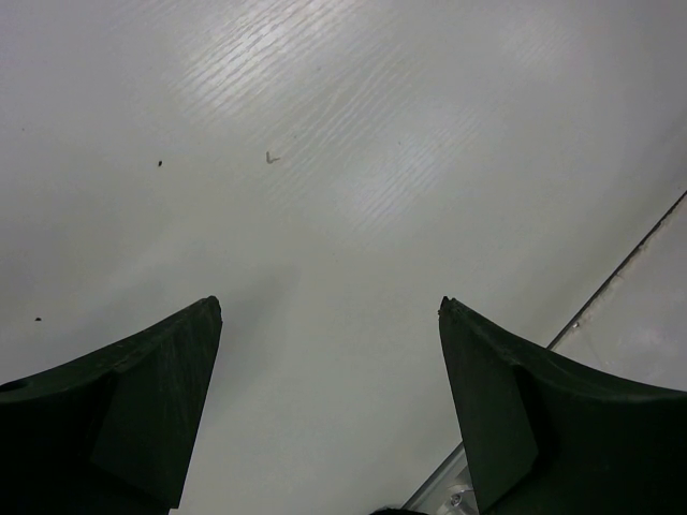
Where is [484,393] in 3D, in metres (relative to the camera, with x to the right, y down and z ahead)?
(0.033, 0.033, 0.102)

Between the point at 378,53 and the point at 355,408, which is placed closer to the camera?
the point at 378,53

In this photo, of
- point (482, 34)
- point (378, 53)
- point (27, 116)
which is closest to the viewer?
point (27, 116)

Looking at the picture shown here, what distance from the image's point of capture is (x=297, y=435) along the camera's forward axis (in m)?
0.298

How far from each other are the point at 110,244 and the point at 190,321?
0.125 metres

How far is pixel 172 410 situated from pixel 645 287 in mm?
469

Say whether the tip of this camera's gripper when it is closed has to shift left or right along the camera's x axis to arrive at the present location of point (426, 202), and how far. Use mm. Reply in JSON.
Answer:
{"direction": "right", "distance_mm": 62}

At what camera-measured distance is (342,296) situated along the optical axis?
28.5cm

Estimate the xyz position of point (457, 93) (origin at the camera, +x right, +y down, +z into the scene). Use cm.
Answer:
(7.4, -11.1, 28.2)

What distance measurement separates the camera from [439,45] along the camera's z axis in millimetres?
268

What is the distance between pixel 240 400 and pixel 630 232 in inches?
15.08

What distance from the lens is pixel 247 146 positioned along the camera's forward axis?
0.766 ft

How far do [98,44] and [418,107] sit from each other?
7.09 inches

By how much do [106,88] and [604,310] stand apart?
1.442ft

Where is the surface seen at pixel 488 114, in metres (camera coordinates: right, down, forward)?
(0.100, -0.102, 0.297)

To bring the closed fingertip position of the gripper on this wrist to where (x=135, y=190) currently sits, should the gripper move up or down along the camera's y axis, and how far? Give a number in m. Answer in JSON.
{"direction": "up", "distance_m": 0.053}

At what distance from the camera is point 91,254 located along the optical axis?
21.4 centimetres

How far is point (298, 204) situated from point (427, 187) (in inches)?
3.69

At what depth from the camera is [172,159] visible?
21.9 centimetres

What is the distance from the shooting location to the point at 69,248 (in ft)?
0.687

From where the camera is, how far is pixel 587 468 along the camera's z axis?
0.061m

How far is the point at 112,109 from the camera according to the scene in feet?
0.664

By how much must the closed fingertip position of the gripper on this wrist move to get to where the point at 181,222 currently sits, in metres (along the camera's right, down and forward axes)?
(-0.084, -0.038, 0.080)

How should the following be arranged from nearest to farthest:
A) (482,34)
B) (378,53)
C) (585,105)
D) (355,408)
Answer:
(378,53) < (482,34) < (355,408) < (585,105)

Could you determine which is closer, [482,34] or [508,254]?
[482,34]

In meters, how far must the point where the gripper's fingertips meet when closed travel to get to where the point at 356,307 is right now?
0.144

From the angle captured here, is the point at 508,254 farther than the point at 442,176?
Yes
